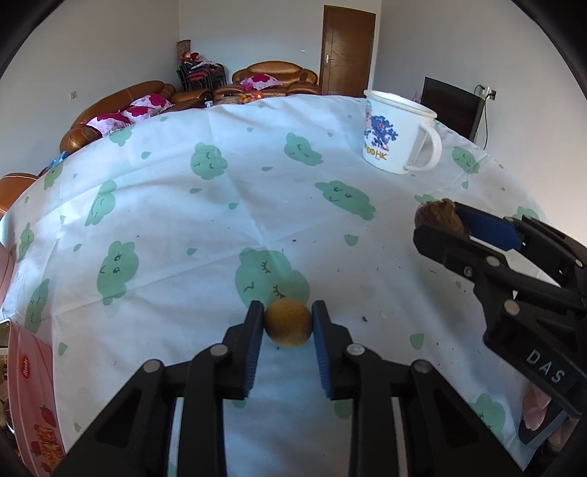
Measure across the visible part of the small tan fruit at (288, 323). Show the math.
True size ≈ 2.6 cm
Edge pixels: (288, 298), (288, 348)
Size in the image = 348 − 298 = 50 px
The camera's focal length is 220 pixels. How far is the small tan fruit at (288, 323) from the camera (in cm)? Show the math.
Distance = focal length × true size / size in the image = 220 × 2.6 / 50 = 11.4 cm
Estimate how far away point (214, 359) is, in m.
0.07
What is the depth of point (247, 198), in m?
0.20
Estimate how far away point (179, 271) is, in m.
0.15
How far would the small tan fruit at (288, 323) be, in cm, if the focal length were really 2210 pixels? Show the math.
Distance = focal length × true size / size in the image = 2210 × 2.6 / 50 = 114.9 cm
